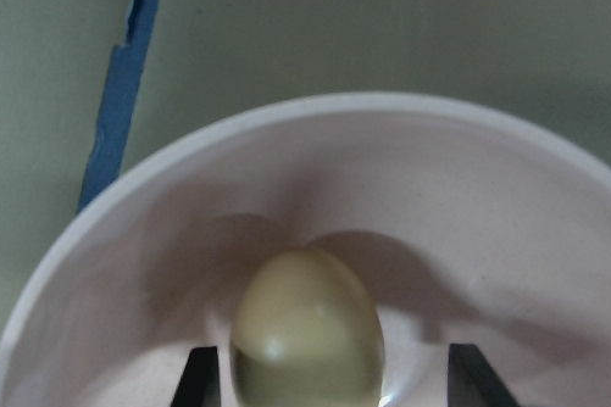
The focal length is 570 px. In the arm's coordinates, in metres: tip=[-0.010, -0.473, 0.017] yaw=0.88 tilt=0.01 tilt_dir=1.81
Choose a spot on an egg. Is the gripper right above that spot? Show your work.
Egg: pixel (306, 345)
Going straight down, the gripper lands at: (331, 376)
Offset right in the picture ≈ -0.007 m
Offset up in the picture ≈ 0.018 m
Picture right, in the arm's axes = (cos(yaw), sin(yaw)) = (cos(0.88), sin(0.88)) = (0.637, 0.771)
Picture up, in the arm's axes = (-sin(yaw), cos(yaw)) = (-0.771, 0.637)
Move = offset right × picture right + offset up × picture up = -0.007 × (0.637, 0.771) + 0.018 × (-0.771, 0.637) = (-0.018, 0.006) m
Goal = tip + move = (-0.010, -0.473) + (-0.018, 0.006) = (-0.028, -0.467) m
Distance to move = √((-0.018)² + 0.006²) = 0.019 m
Lined up (within 0.02 m)? 0.019 < 0.02, so yes
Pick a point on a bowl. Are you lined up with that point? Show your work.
Bowl: pixel (488, 233)
Going straight down, the gripper lands at: (331, 376)
Offset right in the picture ≈ 0.042 m
Offset up in the picture ≈ 0.041 m
Picture right, in the arm's axes = (cos(yaw), sin(yaw)) = (cos(0.88), sin(0.88)) = (0.637, 0.771)
Picture up, in the arm's axes = (-sin(yaw), cos(yaw)) = (-0.771, 0.637)
Move = offset right × picture right + offset up × picture up = 0.042 × (0.637, 0.771) + 0.041 × (-0.771, 0.637) = (-0.005, 0.058) m
Goal = tip + move = (-0.010, -0.473) + (-0.005, 0.058) = (-0.015, -0.415) m
Distance to move = √((-0.005)² + 0.058²) = 0.058 m
Lined up (within 0.02 m)? 0.058 ≥ 0.02, so no
